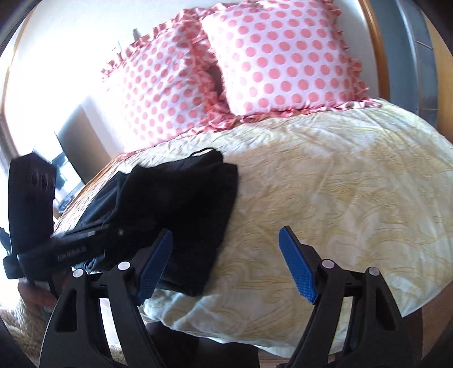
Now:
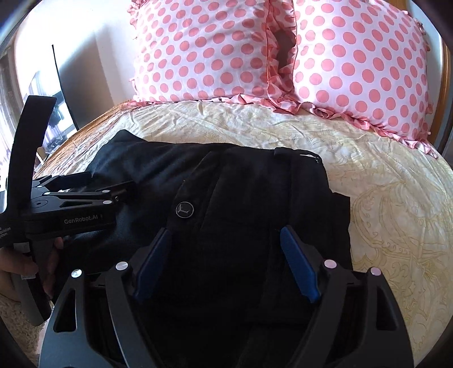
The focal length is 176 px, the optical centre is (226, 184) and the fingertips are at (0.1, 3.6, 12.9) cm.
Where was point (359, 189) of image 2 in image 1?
[260, 160]
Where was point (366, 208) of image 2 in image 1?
[262, 169]
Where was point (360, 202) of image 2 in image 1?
[257, 167]
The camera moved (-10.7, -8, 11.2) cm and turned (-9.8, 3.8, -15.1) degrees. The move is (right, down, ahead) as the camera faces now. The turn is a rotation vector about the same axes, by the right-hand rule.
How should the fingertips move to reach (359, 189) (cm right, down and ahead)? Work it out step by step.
In image 1: (260, 160)
Lens distortion: too large to triangulate
Depth by eye ≈ 16.6 cm
Right of the camera ≈ 15.9 cm
Down from the camera ≈ 0.6 cm
From the fingertips = (right, down, depth) - fingertips = (15.9, 0.6, 16.6) - (0.1, 3.6, 12.9) = (15.8, -3.0, 3.7) cm
Between the fingers? no
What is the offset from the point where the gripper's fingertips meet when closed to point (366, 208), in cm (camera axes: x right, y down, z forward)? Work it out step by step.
In image 1: (262, 169)
Lens distortion: too large to triangulate
Depth by eye ≈ 14.5 cm
Right of the camera ≈ 15.4 cm
Down from the camera ≈ 2.7 cm
From the fingertips = (right, down, depth) - fingertips = (15.4, 2.7, 14.5) - (0.1, 3.6, 12.9) = (15.3, -0.9, 1.6) cm
Between the fingers? no
